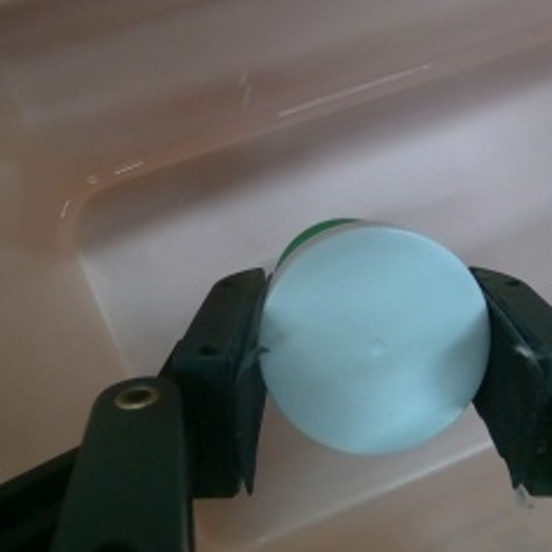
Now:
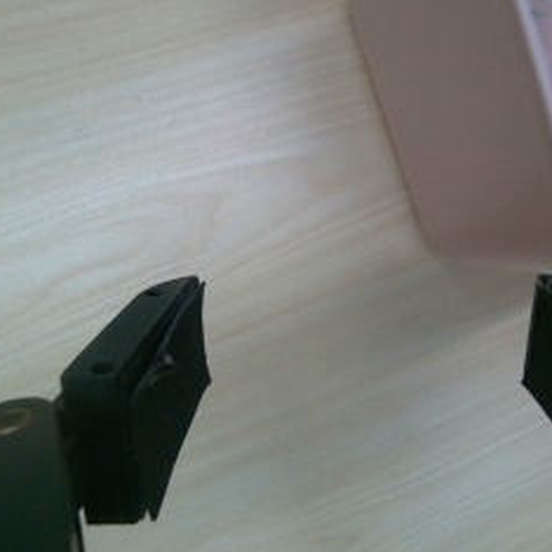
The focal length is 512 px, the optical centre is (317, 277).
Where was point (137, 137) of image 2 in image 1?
out of view
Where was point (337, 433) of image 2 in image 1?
out of view
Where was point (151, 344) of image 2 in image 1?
on the gripper
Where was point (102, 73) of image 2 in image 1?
out of view
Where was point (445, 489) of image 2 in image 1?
out of view
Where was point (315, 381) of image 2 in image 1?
out of view
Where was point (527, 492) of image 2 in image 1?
out of view
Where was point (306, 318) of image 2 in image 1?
out of view
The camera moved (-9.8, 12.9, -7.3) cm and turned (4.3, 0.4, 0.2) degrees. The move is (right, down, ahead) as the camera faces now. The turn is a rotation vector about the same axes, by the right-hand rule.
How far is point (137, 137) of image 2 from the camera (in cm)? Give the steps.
Match in image 1: out of view, so can't triangulate
Depth ≈ 22.8 cm
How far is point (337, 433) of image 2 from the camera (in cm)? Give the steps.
Match in image 1: out of view, so can't triangulate
Depth ≈ 25.6 cm
